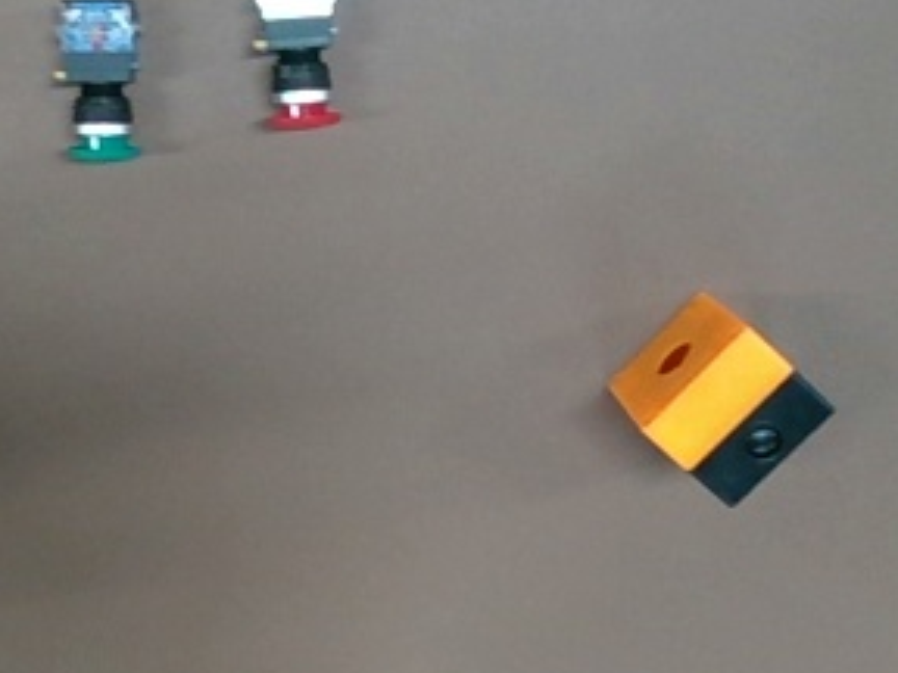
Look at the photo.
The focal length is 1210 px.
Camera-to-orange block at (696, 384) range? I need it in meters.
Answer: 0.589 m
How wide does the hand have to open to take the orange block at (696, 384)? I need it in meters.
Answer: 0.072 m
